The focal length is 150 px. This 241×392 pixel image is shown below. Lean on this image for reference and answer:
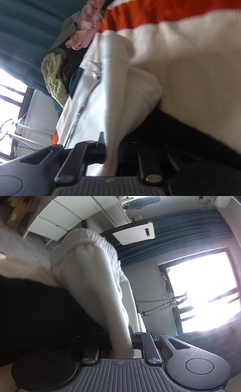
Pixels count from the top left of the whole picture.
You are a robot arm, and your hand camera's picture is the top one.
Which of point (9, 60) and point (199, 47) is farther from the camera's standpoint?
point (9, 60)

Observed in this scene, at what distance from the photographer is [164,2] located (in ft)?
0.690

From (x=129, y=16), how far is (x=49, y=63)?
3.670 ft

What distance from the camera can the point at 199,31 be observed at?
0.134 m

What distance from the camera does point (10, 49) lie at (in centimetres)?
116.0

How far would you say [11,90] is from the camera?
1412 millimetres

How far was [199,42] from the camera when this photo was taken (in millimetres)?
130

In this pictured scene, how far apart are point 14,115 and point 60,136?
152.6 cm

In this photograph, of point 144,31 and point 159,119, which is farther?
point 144,31

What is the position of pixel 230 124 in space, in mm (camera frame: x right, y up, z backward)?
(74, -17, -81)

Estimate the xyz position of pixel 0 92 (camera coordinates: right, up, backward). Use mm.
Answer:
(-1393, 67, -1366)

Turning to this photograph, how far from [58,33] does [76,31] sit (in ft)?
1.239

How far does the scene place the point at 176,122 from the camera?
127 mm

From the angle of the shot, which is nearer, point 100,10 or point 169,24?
point 169,24

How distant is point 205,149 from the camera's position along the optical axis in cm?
9.2

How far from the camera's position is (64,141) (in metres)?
0.376

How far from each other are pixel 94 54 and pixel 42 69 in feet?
3.482
